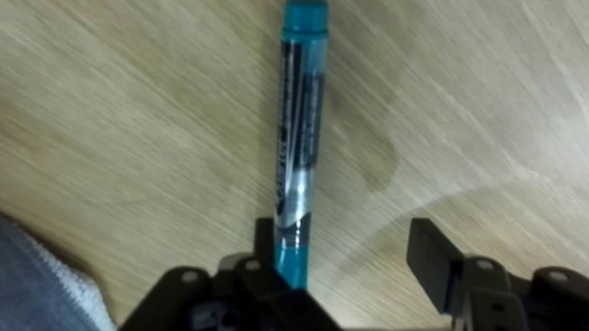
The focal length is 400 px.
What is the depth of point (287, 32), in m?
0.126
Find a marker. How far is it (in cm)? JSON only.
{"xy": [297, 136], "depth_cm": 13.9}
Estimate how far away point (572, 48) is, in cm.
14.2
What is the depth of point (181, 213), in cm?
18.2
